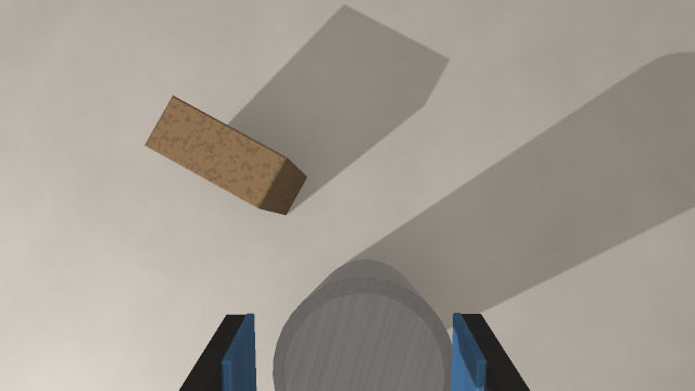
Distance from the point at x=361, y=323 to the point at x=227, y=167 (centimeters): 9.4 cm
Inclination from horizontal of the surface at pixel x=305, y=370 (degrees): 0 deg
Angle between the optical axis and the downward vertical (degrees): 5 deg
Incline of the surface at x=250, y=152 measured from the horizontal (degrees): 0 deg
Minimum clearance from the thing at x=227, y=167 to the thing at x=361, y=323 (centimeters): 3.8 cm
